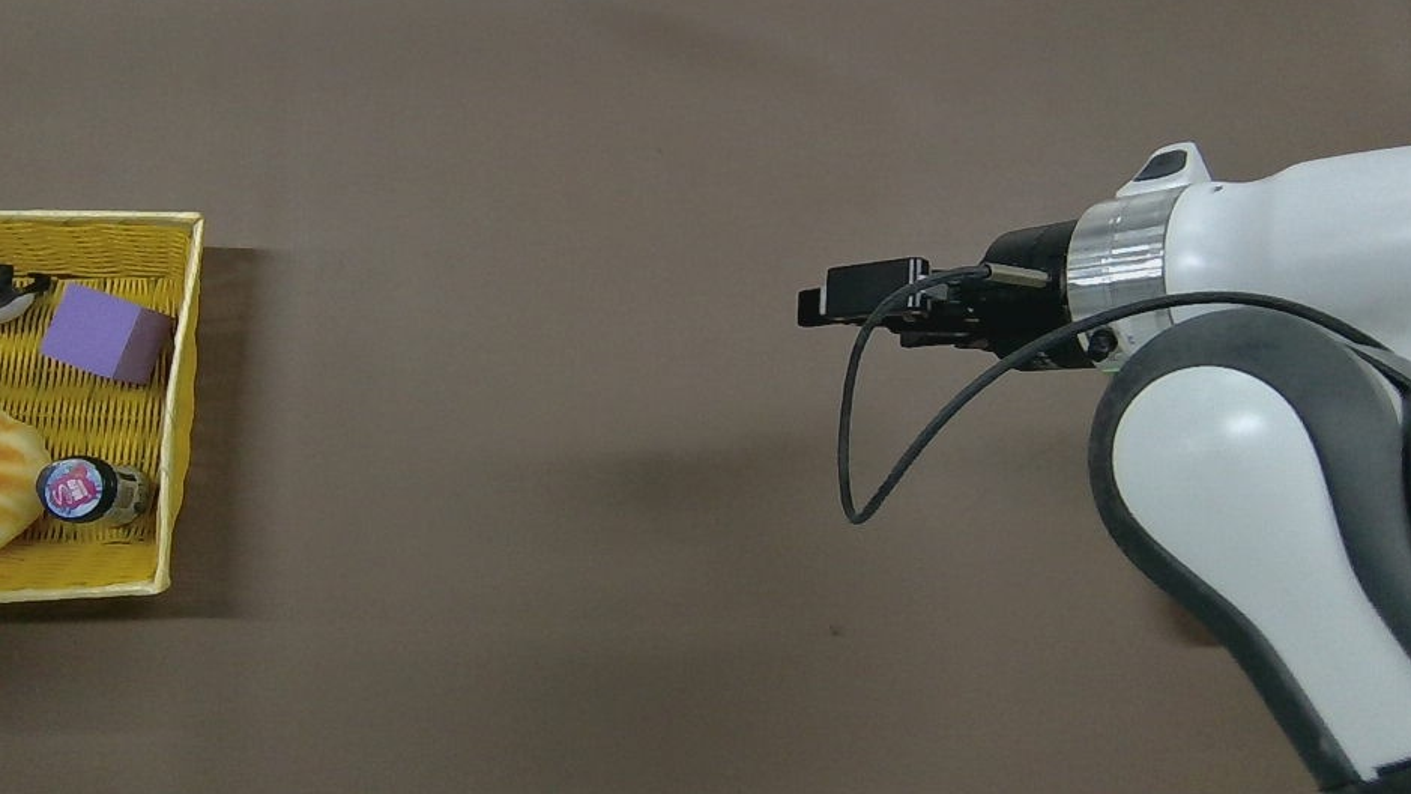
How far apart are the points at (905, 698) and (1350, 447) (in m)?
0.59
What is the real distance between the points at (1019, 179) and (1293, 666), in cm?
63.4
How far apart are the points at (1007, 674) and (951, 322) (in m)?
0.42
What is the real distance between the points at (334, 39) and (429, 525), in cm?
43.7
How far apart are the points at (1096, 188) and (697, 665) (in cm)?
53.3
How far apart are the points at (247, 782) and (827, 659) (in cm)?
47.7
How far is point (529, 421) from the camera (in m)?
0.87
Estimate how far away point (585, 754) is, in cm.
83.1
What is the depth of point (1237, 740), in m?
0.84
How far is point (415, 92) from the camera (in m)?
0.91
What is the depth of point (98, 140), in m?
0.90
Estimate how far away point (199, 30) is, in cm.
91.8
